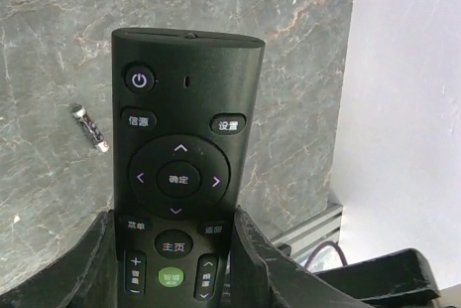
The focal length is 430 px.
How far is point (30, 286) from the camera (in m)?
0.085
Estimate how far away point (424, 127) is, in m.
0.674
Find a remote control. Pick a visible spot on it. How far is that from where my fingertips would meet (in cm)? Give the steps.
Where the fingertips would meet: at (175, 222), depth ~ 14.9 cm
Remote control: at (185, 74), depth ~ 11.2 cm
Forward = object depth - fingertip depth = 11.2 - 14.9 = -3.7 cm
Right of the fingertips ~ 0.3 cm
Down from the fingertips ~ -4.4 cm
Straight-line distance = sqrt(forward**2 + right**2 + down**2) = sqrt((-3.7)**2 + 0.3**2 + (-4.4)**2) = 5.8 cm
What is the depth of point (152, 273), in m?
0.146
